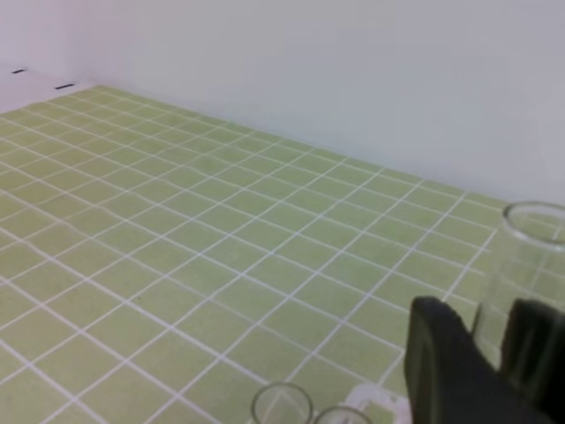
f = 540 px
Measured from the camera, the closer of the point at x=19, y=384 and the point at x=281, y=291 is the point at x=19, y=384.
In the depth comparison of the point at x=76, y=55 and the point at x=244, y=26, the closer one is the point at x=244, y=26.
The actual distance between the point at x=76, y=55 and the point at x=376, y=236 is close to 25.1 in.
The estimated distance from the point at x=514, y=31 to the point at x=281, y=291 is 12.2 in.
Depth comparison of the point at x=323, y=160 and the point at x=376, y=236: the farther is the point at x=323, y=160.
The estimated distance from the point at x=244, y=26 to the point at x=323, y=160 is 7.4 in.
